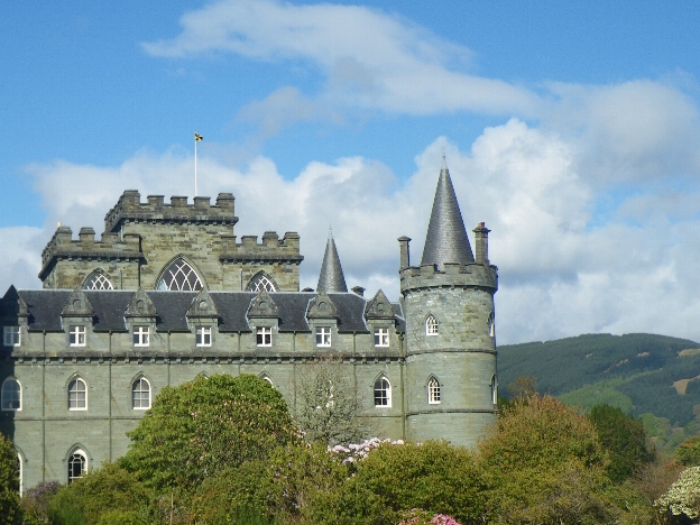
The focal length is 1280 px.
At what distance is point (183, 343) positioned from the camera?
5673 centimetres

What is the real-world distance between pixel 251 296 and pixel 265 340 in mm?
3164

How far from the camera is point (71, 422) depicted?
54851mm

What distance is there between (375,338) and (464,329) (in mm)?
4559

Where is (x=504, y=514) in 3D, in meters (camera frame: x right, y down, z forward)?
(3.76, 6.14, 31.19)

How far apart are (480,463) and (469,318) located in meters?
23.4

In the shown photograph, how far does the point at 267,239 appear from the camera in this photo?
66375 millimetres

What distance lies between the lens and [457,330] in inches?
2213

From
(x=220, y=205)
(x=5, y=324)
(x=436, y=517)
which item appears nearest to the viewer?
(x=436, y=517)

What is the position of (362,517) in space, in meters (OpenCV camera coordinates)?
(0.31, 6.04, 30.18)

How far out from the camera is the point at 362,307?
6017 centimetres

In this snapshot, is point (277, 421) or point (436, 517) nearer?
point (436, 517)

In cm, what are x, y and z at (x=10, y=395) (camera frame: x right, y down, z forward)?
(-1461, 572, 5458)

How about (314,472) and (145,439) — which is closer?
(314,472)

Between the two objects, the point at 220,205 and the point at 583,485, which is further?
the point at 220,205

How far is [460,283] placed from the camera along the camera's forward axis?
5615 cm

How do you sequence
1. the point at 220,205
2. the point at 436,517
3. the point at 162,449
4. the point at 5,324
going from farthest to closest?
1. the point at 220,205
2. the point at 5,324
3. the point at 162,449
4. the point at 436,517

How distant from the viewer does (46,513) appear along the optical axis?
36.7m

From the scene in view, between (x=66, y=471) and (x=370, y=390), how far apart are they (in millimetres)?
13846

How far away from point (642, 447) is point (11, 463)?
46955 mm

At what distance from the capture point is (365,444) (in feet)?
141

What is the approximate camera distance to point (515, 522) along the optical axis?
3111cm

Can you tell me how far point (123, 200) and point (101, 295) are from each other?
28.6ft
